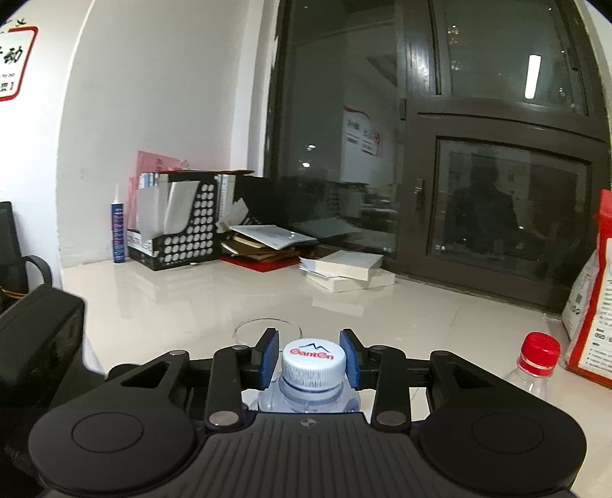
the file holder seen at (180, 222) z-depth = 0.86 m
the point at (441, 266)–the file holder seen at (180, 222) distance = 0.86 m
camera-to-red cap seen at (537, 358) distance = 0.14 m
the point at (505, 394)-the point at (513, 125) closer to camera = The point at (505, 394)
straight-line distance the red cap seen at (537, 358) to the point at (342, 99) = 1.11 m
